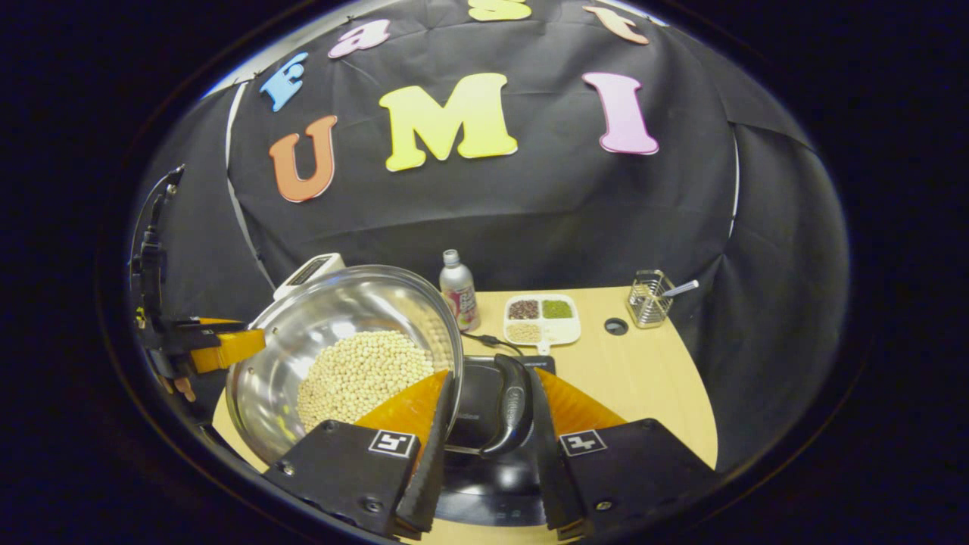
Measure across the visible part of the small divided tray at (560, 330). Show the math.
Physical size: about 16.0 cm
Edge pixels: (503, 324), (579, 324)
Size in pixels = 579 - 503 = 76 px
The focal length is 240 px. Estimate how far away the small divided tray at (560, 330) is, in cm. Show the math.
Depth = focal length * physical size / size in pixels = 240 * 16.0 / 76 = 50.5 cm
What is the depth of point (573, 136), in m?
0.496
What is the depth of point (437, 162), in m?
0.576
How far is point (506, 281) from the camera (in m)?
0.745
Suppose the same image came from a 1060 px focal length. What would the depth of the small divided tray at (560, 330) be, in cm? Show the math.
Depth = focal length * physical size / size in pixels = 1060 * 16.0 / 76 = 223.2 cm
